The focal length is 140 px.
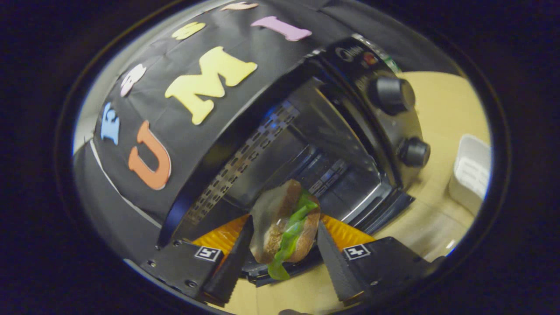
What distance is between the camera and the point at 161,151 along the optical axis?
0.432 meters

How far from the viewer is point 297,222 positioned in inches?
4.03

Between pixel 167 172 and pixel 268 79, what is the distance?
1.938 ft

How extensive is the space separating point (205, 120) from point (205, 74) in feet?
0.728

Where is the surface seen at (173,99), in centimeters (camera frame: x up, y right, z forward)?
(28.8, -44.9, 39.6)

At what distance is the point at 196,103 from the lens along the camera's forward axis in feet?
1.389

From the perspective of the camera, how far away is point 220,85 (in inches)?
16.40

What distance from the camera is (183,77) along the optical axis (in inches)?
14.68

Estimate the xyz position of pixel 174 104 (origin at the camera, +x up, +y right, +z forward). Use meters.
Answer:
(0.261, -0.435, 0.404)

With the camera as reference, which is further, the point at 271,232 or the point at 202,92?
the point at 202,92

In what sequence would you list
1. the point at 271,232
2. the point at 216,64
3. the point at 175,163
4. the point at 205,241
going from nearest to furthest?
the point at 205,241 < the point at 271,232 < the point at 216,64 < the point at 175,163

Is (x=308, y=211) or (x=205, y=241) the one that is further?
(x=308, y=211)

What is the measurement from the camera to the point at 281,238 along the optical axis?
9.7 cm

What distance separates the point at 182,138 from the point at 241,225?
521mm

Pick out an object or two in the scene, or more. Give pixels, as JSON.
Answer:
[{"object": "open black electric oven", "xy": [332, 144]}]

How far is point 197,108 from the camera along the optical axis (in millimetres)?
430

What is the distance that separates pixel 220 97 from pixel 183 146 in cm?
26.0

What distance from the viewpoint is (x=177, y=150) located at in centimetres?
45.6
